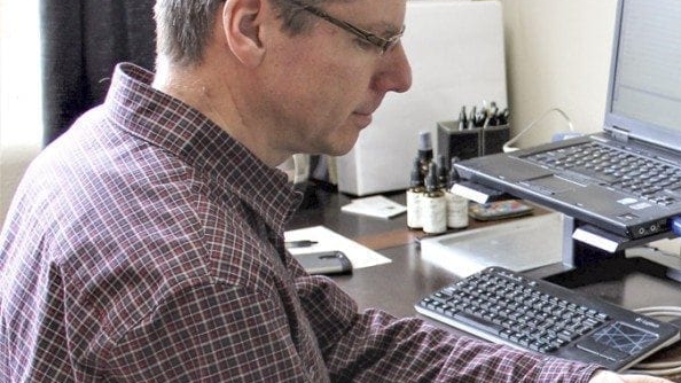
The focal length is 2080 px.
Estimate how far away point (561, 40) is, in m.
2.907
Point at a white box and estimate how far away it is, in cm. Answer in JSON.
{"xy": [435, 92], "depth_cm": 293.8}
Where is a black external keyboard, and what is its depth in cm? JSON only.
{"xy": [546, 318], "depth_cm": 231.0}
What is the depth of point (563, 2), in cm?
288.9
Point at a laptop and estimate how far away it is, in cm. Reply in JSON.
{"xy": [679, 100], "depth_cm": 252.1}
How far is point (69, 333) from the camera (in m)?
1.776
